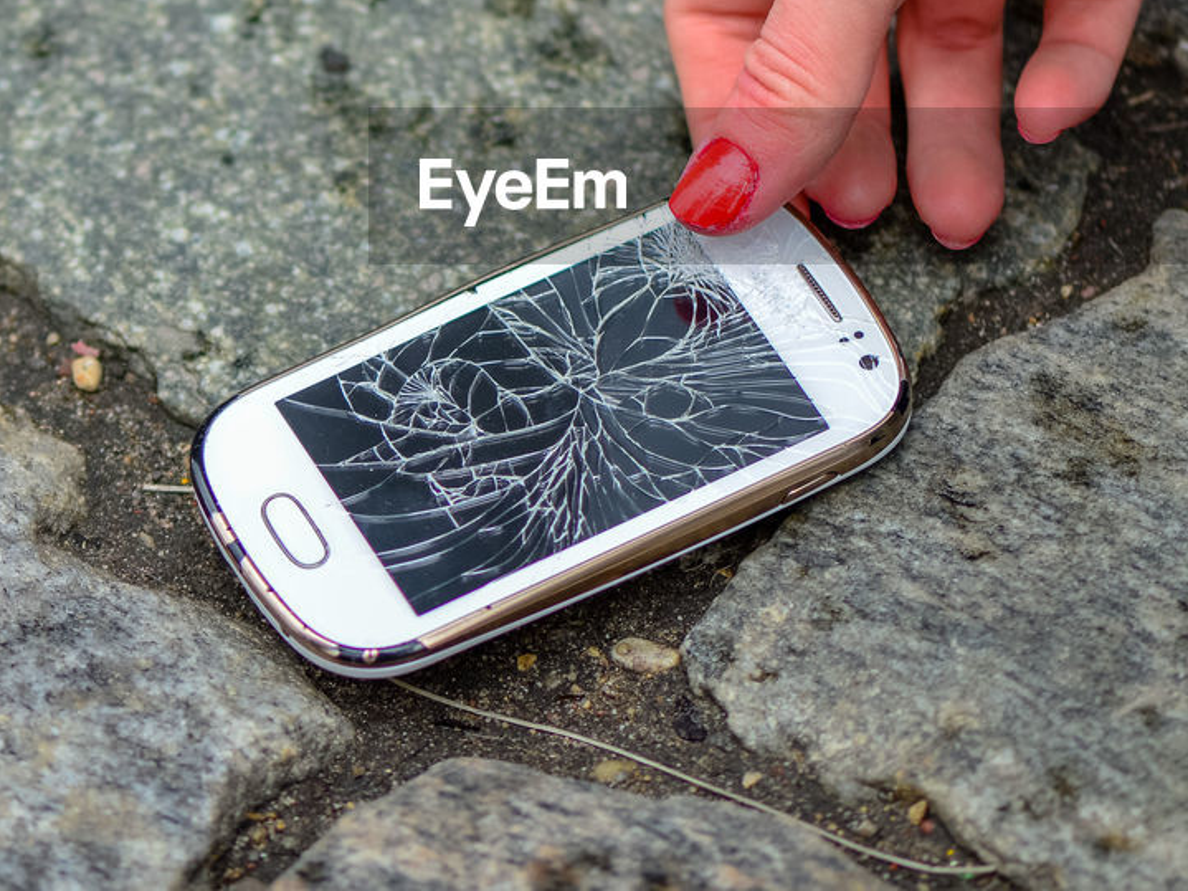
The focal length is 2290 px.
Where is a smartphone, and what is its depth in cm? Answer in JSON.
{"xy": [549, 435], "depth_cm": 35.4}
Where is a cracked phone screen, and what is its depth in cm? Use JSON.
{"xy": [551, 415], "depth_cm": 35.6}
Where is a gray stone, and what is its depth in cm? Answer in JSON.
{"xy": [253, 55], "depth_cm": 40.5}
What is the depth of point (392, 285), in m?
0.384
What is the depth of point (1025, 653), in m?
0.335
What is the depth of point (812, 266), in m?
0.370
